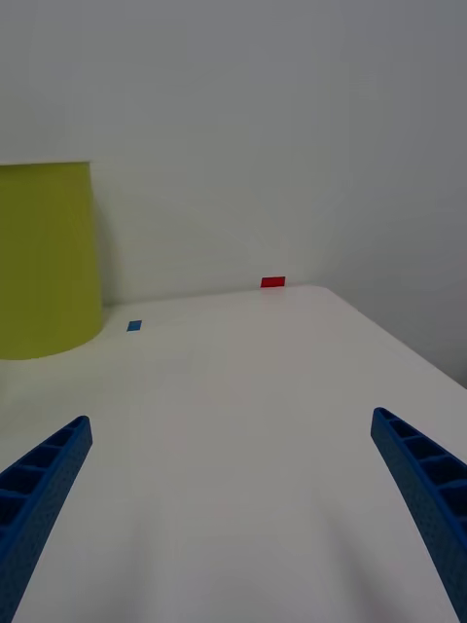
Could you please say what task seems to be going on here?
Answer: The gripper seems to be open and getting ready to pick up one of the small items on the table.
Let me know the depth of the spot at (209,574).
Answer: 21.4cm
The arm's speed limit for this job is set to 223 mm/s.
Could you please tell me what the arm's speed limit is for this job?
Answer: 223 mm/s
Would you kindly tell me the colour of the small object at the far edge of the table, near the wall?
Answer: It is red.
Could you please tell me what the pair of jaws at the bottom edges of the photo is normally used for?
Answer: They are normally used for gripping and holding objects.
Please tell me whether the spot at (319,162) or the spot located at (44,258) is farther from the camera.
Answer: the spot at (319,162)
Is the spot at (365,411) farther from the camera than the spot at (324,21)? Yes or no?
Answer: no
